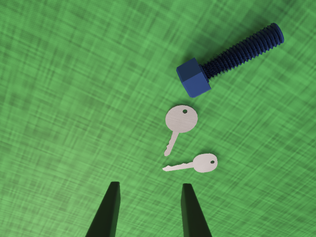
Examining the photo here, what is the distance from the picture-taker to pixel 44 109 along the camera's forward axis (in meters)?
0.215

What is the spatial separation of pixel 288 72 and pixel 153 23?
113 mm

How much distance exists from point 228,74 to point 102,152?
0.133 metres

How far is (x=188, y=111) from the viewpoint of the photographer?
0.215 meters

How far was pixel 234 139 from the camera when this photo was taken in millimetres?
234

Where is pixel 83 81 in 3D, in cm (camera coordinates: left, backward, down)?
(6.0, -20.3, -2.9)

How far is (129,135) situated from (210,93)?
0.081 m

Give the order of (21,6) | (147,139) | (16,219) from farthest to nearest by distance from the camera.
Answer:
(16,219), (147,139), (21,6)

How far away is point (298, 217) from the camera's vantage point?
11.52 inches

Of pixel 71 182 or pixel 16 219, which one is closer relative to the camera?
pixel 71 182

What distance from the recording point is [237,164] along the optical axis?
0.250 meters

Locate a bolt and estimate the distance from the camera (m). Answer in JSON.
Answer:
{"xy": [228, 59], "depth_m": 0.176}

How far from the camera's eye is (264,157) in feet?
0.805

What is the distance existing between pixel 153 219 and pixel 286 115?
0.180 meters

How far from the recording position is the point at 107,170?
25.1 centimetres

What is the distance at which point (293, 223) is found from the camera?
29.8 centimetres

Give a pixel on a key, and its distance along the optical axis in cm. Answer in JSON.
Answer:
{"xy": [179, 122], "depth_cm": 22.0}

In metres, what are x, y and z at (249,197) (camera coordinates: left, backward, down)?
(-0.099, -0.274, 0.085)
